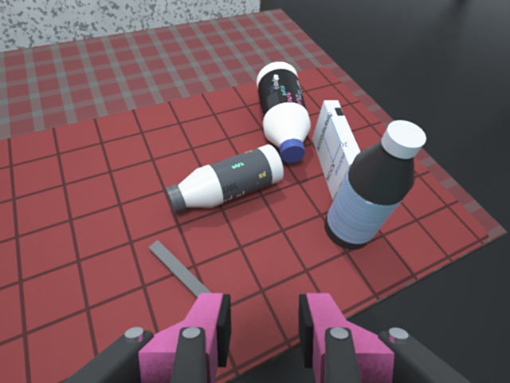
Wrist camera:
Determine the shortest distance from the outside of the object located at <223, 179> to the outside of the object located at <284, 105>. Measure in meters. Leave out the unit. 0.012
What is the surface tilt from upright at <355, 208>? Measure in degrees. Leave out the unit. 0
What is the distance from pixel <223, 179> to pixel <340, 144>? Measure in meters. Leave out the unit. 0.137
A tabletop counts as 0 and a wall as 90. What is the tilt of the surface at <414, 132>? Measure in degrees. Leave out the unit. 0
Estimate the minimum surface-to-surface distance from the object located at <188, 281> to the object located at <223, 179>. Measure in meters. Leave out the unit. 0.033
